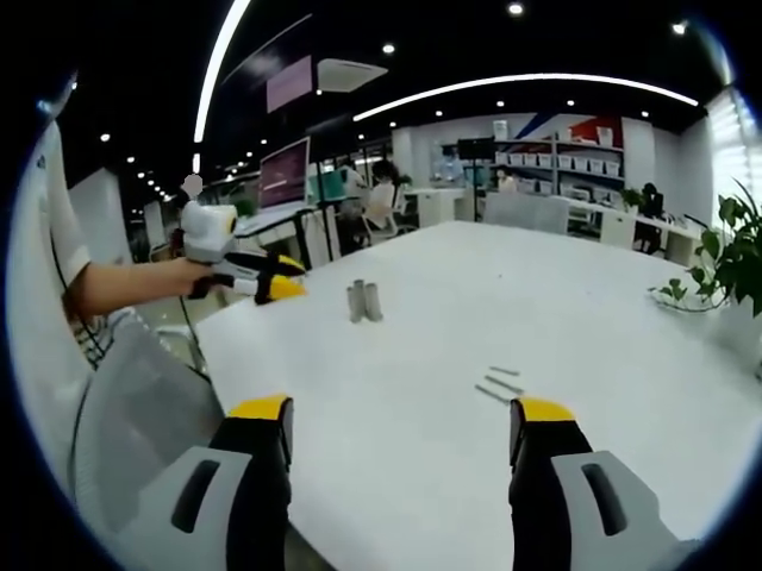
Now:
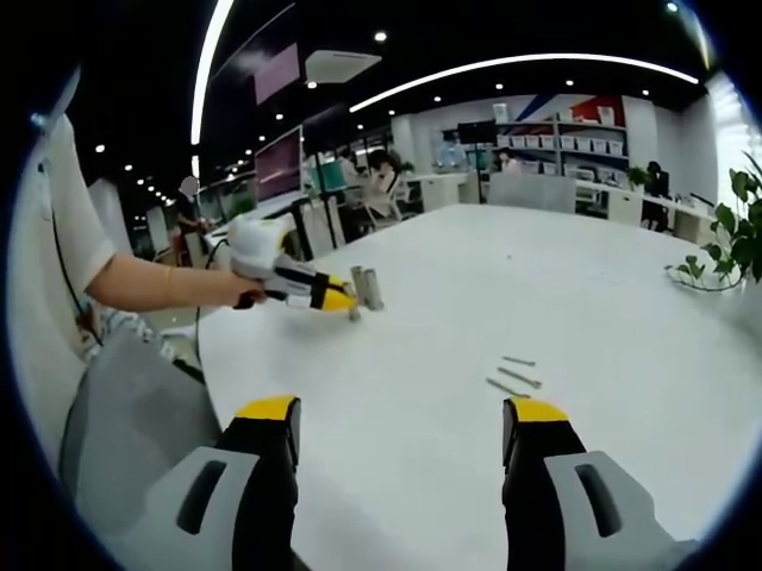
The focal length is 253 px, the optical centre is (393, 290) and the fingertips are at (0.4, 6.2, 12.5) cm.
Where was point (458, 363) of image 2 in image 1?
[451, 371]
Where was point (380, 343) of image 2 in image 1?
[377, 350]
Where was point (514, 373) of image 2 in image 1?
[500, 381]
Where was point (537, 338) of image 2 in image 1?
[523, 351]
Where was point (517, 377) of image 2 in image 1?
[502, 385]
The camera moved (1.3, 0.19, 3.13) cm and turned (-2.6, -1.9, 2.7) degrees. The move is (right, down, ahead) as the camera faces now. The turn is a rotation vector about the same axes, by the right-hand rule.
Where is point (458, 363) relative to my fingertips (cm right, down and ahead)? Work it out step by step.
Match in image 1: (451, 371)
Lens distortion: small
With the camera's turn undone = (451, 371) rotated by (2.6, 1.9, -2.7) degrees = (463, 356)
Parallax in y = 356 - 363 = -7 px, too small to triangulate
Depth by eye: about 27.1 cm
Right of the camera: about 7.4 cm
Down from the camera: about 8.2 cm
Offset = (right, down, depth) - fingertips = (7.4, 8.2, 27.1) - (0.4, 6.2, 12.5) = (7.0, 2.0, 14.6) cm
Between the fingers? no
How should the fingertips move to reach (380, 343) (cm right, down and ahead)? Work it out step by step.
Match in image 1: (377, 350)
Lens distortion: small
With the camera's turn undone = (377, 350) rotated by (2.6, 1.9, -2.7) degrees = (388, 338)
Parallax in x = 388 - 380 = 8 px, too small to triangulate
Depth by eye: about 32.7 cm
Right of the camera = (x - centre x) * depth / focal length = (380 - 393) * 32.7 / 253 = -1.7 cm
Down from the camera = (y - centre y) * depth / focal length = (343 - 290) * 32.7 / 253 = 6.9 cm
Offset = (right, down, depth) - fingertips = (-1.7, 6.9, 32.7) - (0.4, 6.2, 12.5) = (-2.1, 0.7, 20.2) cm
Between the fingers? no
